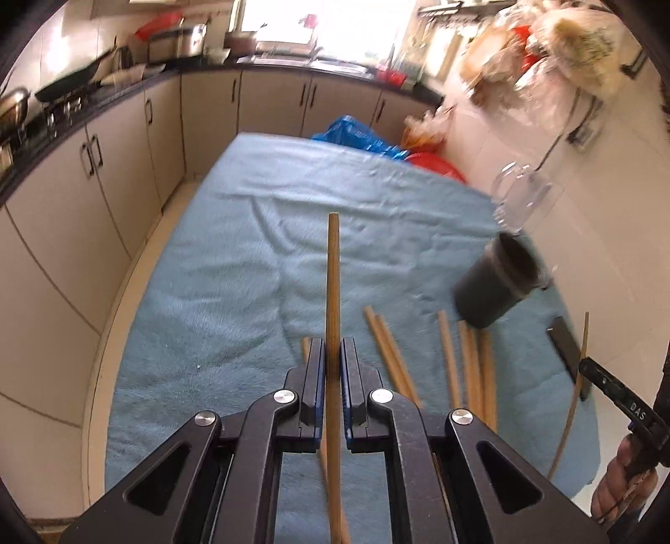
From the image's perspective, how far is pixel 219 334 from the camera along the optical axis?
0.697 ft

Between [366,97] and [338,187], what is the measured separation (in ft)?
3.531

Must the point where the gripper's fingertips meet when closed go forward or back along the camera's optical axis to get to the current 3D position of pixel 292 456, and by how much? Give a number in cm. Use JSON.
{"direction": "forward", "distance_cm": 3.5}

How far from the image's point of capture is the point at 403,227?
0.374m

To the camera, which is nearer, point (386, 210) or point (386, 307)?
point (386, 307)

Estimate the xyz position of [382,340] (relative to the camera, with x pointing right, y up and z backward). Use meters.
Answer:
(0.049, -0.061, -0.246)

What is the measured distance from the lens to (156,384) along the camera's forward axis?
167 millimetres

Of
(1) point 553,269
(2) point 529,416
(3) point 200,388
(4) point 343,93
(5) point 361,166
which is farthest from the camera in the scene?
(4) point 343,93

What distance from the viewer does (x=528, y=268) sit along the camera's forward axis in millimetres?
251

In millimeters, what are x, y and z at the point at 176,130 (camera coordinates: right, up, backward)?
(-880, 838, -1074)

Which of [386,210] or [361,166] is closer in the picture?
[386,210]

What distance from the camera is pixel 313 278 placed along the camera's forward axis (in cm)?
27.6

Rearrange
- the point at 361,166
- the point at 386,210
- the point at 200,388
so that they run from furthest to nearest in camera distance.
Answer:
1. the point at 361,166
2. the point at 386,210
3. the point at 200,388

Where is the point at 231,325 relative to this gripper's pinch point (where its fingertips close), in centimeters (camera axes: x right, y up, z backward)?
(-9.3, -0.8, -9.1)

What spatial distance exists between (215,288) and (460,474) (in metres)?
0.249

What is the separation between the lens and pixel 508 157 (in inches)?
26.91

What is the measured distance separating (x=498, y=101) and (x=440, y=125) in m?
0.349

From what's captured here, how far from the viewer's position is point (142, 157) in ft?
2.717

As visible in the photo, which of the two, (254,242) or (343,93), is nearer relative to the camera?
(254,242)

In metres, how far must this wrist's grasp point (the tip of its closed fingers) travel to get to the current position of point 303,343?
0.105

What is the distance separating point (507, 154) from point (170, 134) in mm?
1572

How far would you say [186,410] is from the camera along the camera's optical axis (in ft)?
0.537

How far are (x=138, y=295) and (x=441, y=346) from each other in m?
1.184

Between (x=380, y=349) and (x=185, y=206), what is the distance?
1471mm

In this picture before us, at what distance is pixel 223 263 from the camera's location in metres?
0.259

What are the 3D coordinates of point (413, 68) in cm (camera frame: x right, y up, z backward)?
(52.4, 138.7, -120.6)

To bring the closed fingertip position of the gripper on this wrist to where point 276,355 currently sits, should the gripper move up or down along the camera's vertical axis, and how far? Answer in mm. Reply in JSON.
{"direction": "down", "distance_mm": 33}
